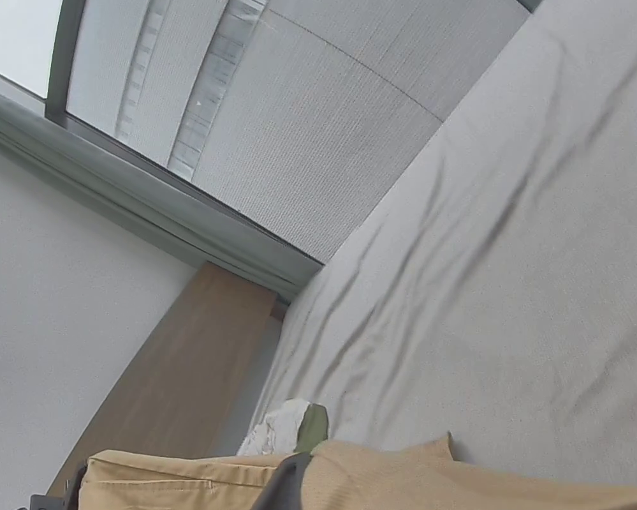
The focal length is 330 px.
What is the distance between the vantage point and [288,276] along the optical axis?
151.7 cm

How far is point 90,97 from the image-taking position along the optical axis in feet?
4.504

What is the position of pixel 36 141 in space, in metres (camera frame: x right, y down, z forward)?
(-1.373, -0.588, 1.273)

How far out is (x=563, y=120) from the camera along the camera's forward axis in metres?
0.427

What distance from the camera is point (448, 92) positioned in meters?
1.114

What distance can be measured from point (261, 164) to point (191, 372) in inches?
35.77

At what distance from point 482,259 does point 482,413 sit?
22.9 centimetres

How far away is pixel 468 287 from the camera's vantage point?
450mm

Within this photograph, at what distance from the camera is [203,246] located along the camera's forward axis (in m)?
1.473

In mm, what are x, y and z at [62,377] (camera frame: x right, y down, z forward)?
(-873, 399, 896)

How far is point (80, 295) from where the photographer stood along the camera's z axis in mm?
1141

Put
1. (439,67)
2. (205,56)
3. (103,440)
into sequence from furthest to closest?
(205,56) → (439,67) → (103,440)

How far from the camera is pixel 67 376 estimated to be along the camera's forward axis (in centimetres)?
90.7

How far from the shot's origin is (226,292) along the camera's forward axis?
4.864ft

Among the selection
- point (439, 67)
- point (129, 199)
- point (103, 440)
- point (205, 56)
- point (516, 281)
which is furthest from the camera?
point (129, 199)

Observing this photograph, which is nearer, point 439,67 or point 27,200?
point 439,67

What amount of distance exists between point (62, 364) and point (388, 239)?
1158 millimetres

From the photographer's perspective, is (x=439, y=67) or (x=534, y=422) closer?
(x=534, y=422)

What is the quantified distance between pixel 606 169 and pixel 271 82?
1199 millimetres

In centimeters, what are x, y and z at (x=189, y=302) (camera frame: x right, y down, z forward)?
(-55.7, 19.7, 135.2)

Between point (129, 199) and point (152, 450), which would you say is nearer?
point (152, 450)

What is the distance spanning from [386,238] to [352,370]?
0.415 meters

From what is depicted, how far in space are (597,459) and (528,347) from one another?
14.0 centimetres
